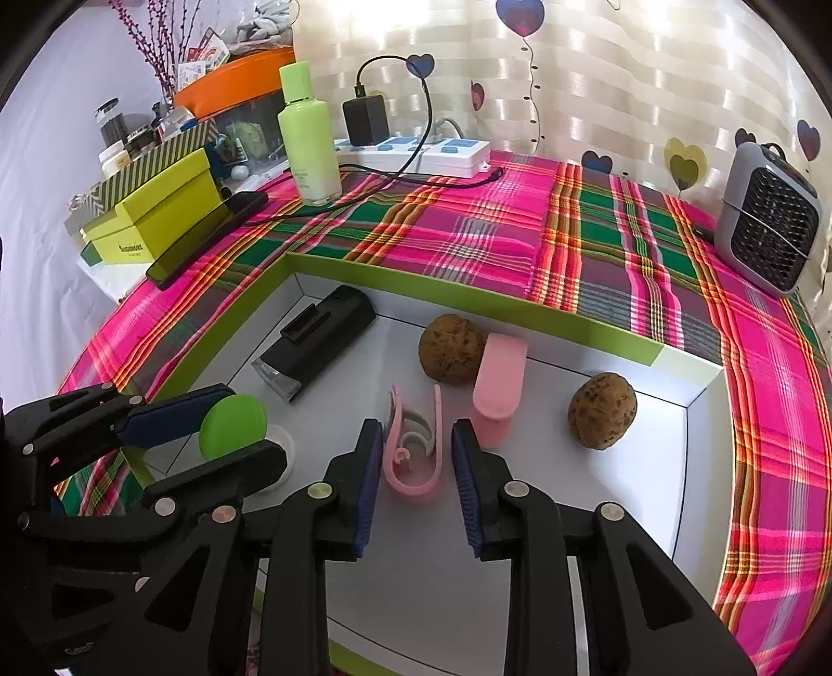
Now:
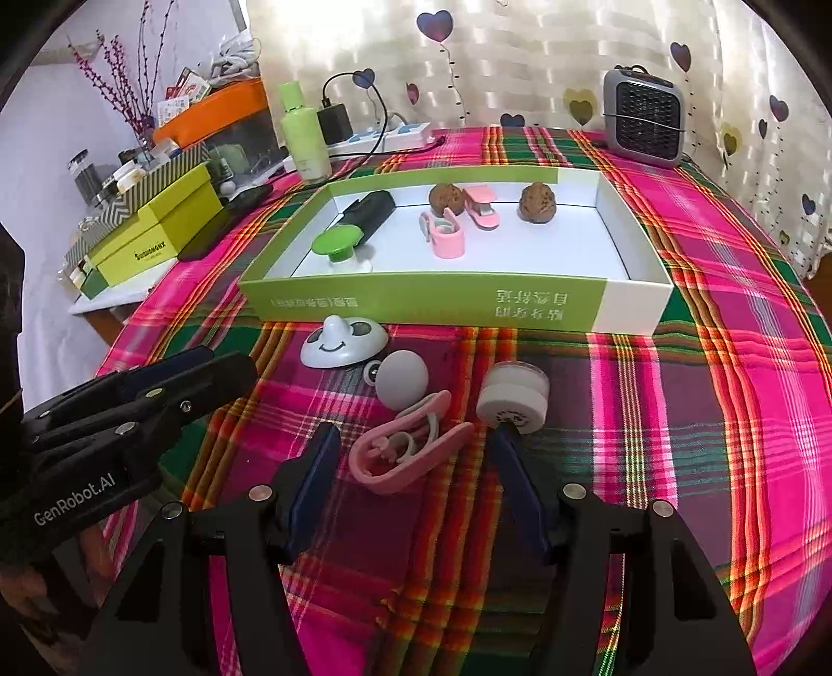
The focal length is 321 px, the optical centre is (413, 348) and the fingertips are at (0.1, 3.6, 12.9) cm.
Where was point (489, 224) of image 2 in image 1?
[500, 414]
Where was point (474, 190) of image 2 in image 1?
[499, 338]
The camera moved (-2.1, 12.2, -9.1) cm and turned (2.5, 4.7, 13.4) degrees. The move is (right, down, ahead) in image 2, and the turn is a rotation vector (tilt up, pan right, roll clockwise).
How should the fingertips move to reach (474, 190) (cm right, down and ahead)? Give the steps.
In image 1: (499, 338)
Lens distortion: too large to triangulate
Depth by eye ≈ 21.7 cm
Right of the camera ≈ 4.6 cm
Down from the camera ≈ -12.0 cm
From the fingertips = (right, down, depth) - fingertips = (4.6, -12.0, 21.7) - (0.1, 3.6, 12.9) = (4.5, -15.6, 8.8) cm
Would closing now pinch that exact spot? no
